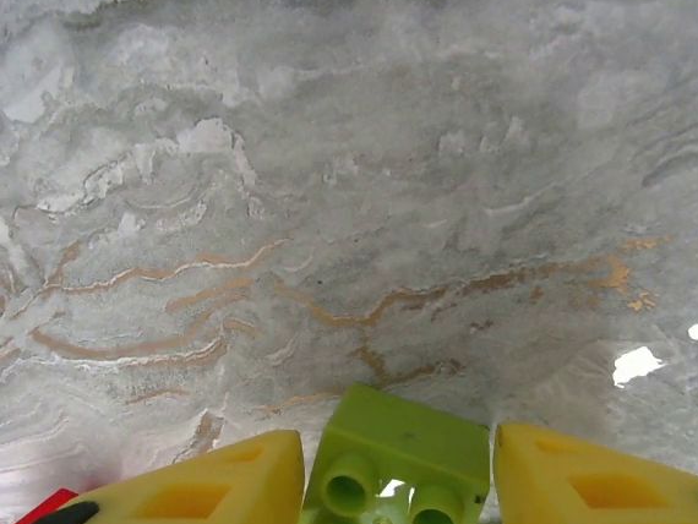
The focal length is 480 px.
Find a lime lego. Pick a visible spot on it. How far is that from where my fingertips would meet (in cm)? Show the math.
Where the fingertips would meet: at (398, 449), depth ~ 9.3 cm
Lime lego: at (398, 464), depth ~ 8.8 cm
Forward = object depth - fingertip depth = 8.8 - 9.3 = -0.5 cm
Right of the fingertips ~ 0.0 cm
Down from the fingertips ~ 0.1 cm
Total distance = sqrt(forward**2 + right**2 + down**2) = sqrt((-0.5)**2 + 0.0**2 + 0.1**2) = 0.5 cm
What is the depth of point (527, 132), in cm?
8.7
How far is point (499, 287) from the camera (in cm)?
9.4
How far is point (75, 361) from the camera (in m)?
0.12
